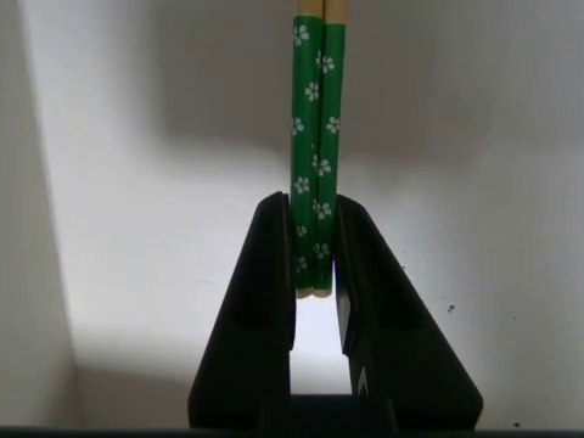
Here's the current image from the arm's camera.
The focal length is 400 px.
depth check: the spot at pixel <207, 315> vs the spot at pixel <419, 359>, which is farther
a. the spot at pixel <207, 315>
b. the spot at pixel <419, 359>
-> a
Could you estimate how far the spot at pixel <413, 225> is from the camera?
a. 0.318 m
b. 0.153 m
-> b
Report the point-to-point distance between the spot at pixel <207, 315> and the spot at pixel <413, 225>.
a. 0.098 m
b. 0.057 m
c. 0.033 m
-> a
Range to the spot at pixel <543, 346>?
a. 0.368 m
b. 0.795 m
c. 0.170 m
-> c
